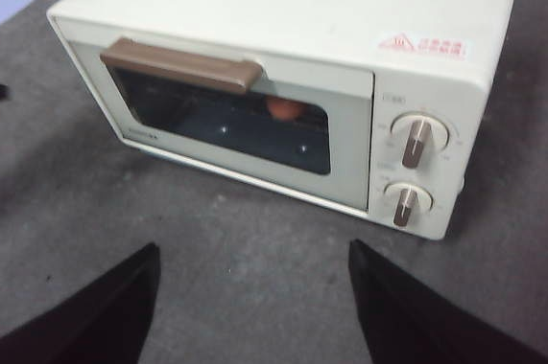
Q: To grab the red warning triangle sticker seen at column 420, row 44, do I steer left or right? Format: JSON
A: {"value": "right"}
